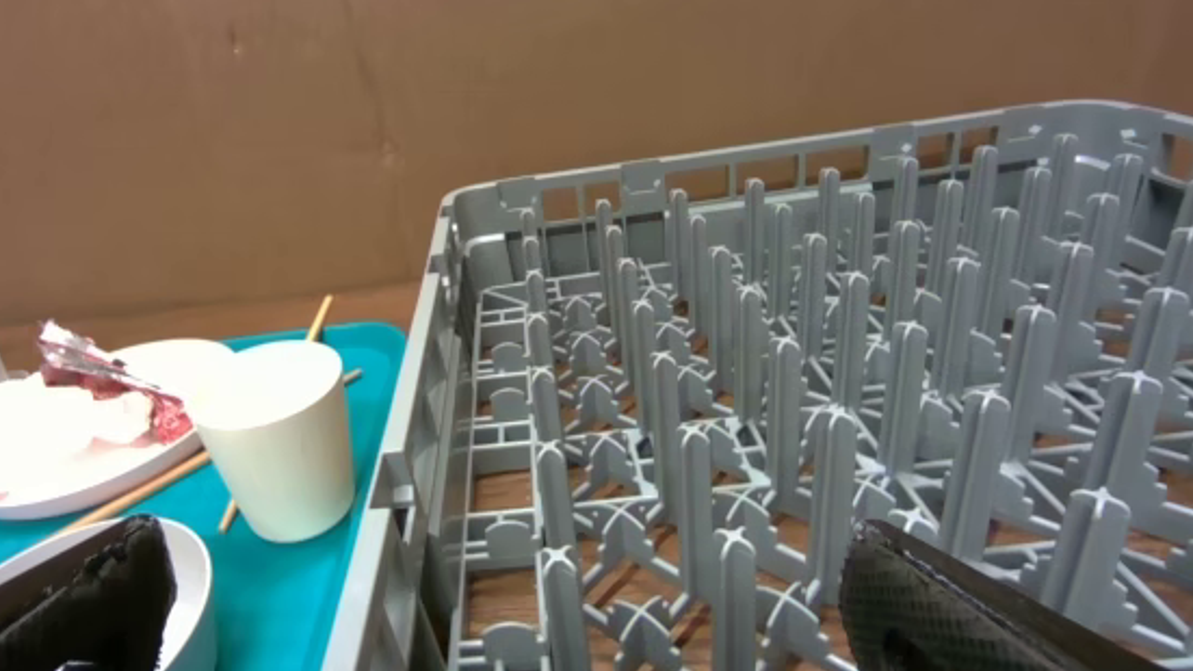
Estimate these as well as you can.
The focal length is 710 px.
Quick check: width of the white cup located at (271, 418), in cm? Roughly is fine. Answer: 6 cm
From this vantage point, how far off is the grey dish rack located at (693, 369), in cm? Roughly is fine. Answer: 43 cm
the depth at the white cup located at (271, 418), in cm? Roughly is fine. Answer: 32 cm
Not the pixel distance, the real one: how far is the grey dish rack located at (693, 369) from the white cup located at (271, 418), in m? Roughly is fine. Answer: 0.25 m
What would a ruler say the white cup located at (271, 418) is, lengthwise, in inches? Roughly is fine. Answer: 4 in
